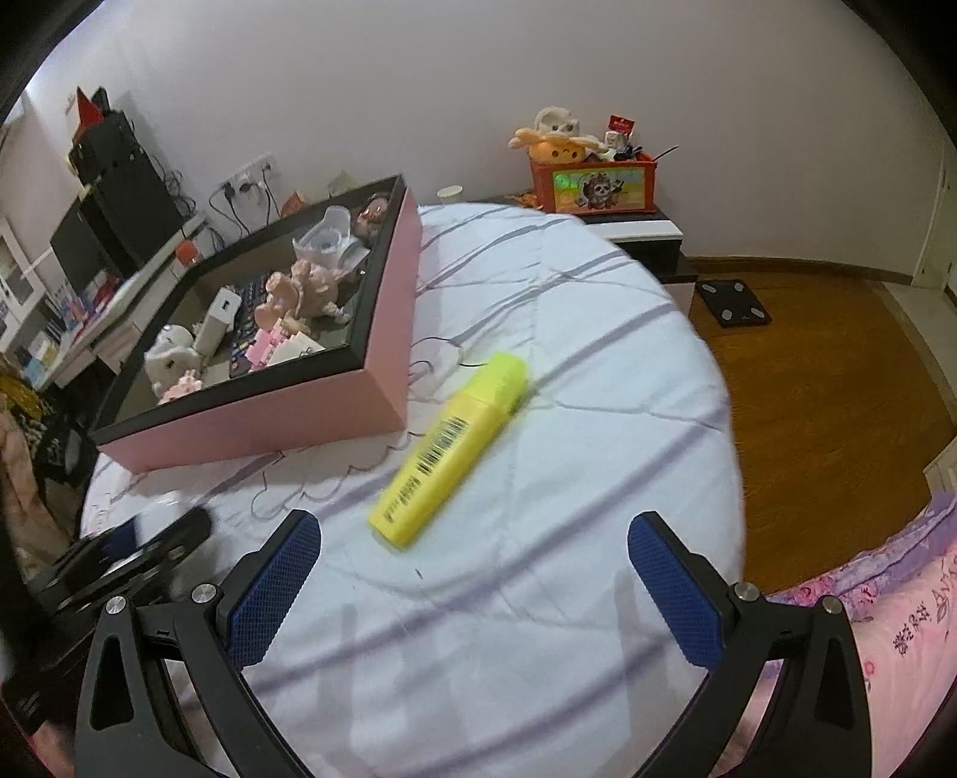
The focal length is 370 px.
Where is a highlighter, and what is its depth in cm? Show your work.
Location: (455, 437)
Endpoints: (379, 537), (521, 358)
Size in the image = sqrt((521 - 379)^2 + (537 - 358)^2) = 228 px
True size: about 10.3 cm
Depth = focal length * true size / size in the image = 370 * 10.3 / 228 = 16.7 cm
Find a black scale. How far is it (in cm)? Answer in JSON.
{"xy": [733, 303], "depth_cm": 106.7}
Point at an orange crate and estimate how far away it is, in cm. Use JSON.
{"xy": [599, 186], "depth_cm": 77.9}
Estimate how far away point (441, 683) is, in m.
0.108
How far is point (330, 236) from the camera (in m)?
0.255
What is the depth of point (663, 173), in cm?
91.4
